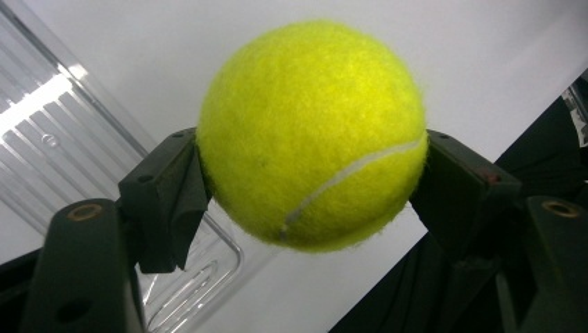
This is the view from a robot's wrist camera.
Depth of the tray at <49, 131> from the viewer?
0.20 m

Roughly how far is the ball at <312, 136> from the tray at <49, 131> in the actual scene?
0.22 m

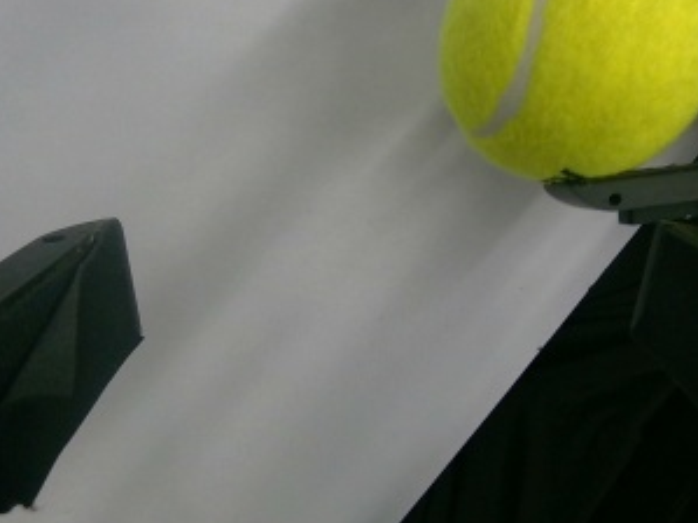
Depth of the fuzzy yellow tennis ball at <582, 78> from the viewer?
0.11 m

Roughly how far is the fuzzy yellow tennis ball at <582, 78> from point <285, 372> in the actual scene?
0.14 m

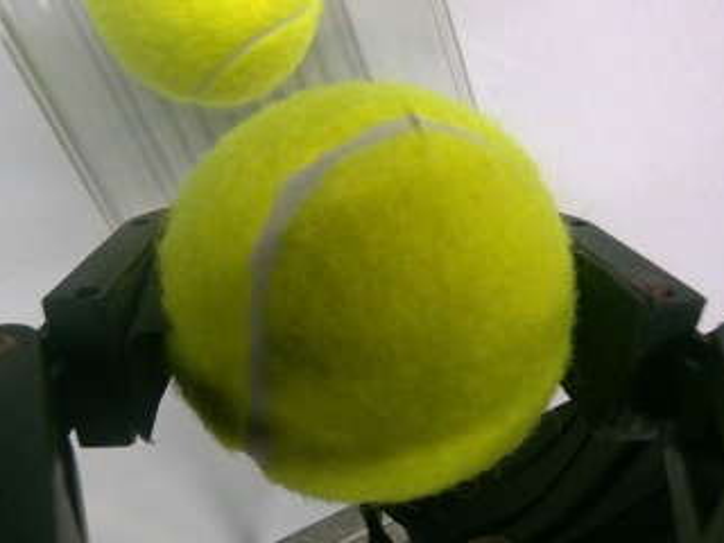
Depth of point <363, 381> from the viewer?
0.06 m

Roughly how far is the yellow tennis ball at <367, 297> from point <605, 480> in the actual scene?
0.37 m

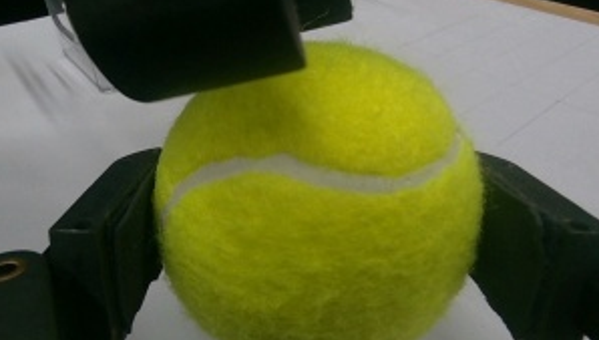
Depth of the ball at <320, 208> from the viewer?
0.05 m

Roughly how far is point <29, 190> from the ball at <320, 208> in the actual scene?
0.21 m

